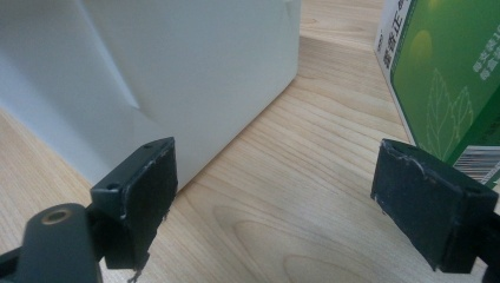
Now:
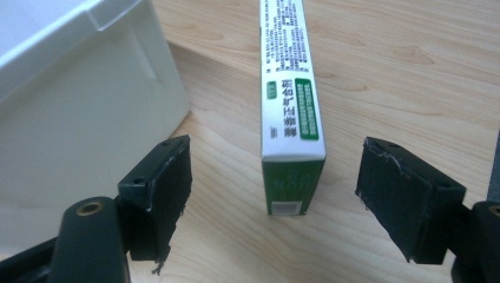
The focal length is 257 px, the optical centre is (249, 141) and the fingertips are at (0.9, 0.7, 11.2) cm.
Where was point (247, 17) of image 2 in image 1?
[340, 6]
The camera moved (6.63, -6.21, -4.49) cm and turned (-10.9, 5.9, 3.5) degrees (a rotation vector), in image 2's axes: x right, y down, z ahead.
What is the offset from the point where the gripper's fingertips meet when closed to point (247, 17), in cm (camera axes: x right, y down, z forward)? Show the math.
Same point in image 1: (340, 6)
Lens distortion: small
Corrected for the turn = (340, 6) rotated by (10.9, -5.9, -3.5) degrees = (310, -64)
Parallax in y = -64 - 17 = -81 px
Pixels from centre = -64 - 141 = -205 px
Depth = (focal length * move down - pixels from centre * move ahead) / parallax = (257 * (-6.21) - (-205) * (-4.49)) / (-81) = (-1595.97 - 920.45) / (-81) = -2516.42 / (-81) = 31.1 cm
Right of the camera = (x - centre x) * depth / focal length = (247 - 249) * 31.1 / 257 = -0.2 cm
Down from the camera = (y - centre y) * depth / focal length = (17 - 141) * 31.1 / 257 = -15.0 cm
Offset = (right, down, depth) - fingertips = (-0.2, -15.0, 31.1) - (0.9, 0.7, 11.2) = (-1.1, -15.7, 19.9) cm
Is that point where the fingertips would close? no
